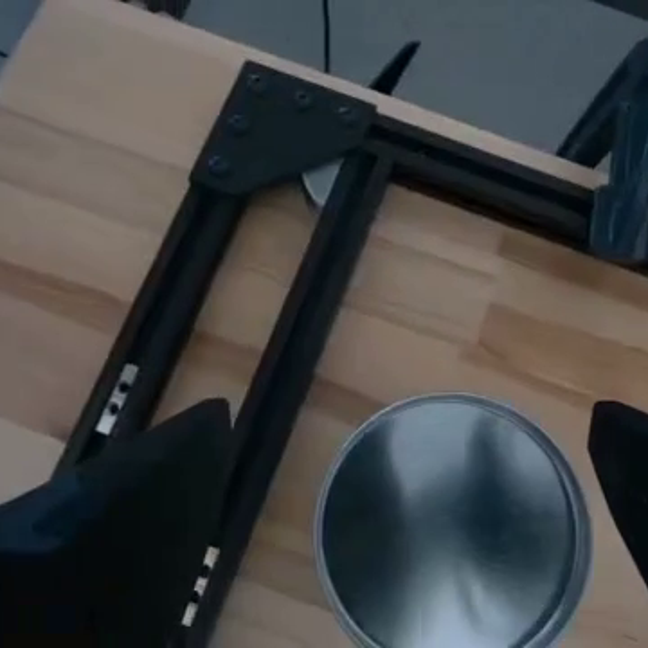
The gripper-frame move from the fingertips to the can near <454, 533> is ten millimetres right, thirty-seven millimetres down and seventeen millimetres forward.
